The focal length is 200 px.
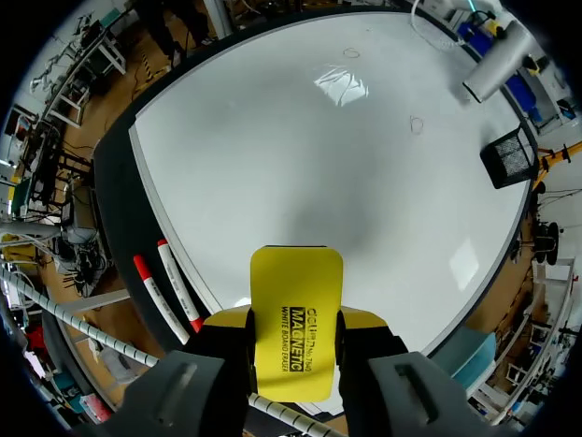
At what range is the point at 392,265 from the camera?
19.5 centimetres

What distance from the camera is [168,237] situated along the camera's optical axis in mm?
210

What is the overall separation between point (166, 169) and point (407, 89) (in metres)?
0.377

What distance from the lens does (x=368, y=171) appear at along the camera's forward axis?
0.208 m

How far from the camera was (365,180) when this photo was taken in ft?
0.680

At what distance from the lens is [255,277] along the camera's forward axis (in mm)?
96

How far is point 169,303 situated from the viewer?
0.675ft

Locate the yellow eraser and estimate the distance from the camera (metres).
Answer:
(296, 323), 0.089 metres

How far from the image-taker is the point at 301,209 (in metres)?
0.207

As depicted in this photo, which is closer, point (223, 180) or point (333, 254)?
point (333, 254)

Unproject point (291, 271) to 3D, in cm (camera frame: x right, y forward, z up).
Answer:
(0.0, 9.6, -2.7)

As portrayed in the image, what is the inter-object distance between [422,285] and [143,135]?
1.505ft

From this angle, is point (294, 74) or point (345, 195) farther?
point (294, 74)

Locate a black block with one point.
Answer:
(508, 155)

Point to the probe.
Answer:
(497,64)

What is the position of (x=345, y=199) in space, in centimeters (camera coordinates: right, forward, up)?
(5.8, 20.6, 2.0)

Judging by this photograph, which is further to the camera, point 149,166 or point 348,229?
point 149,166

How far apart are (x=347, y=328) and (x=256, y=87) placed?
290 millimetres

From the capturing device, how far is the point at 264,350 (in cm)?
8.6

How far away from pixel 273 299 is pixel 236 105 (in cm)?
24.5
